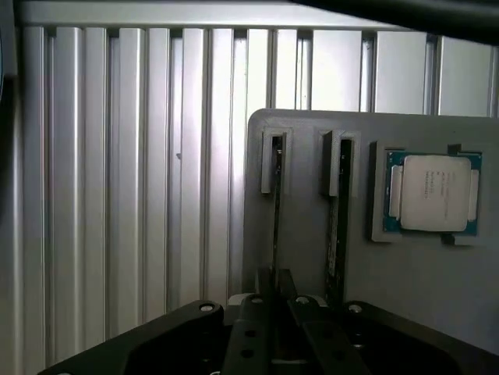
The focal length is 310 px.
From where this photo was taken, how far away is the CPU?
about 16.8 centimeters

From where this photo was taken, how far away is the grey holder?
about 18.5 centimeters

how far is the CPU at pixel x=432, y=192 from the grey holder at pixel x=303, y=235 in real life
about 7.5 centimeters

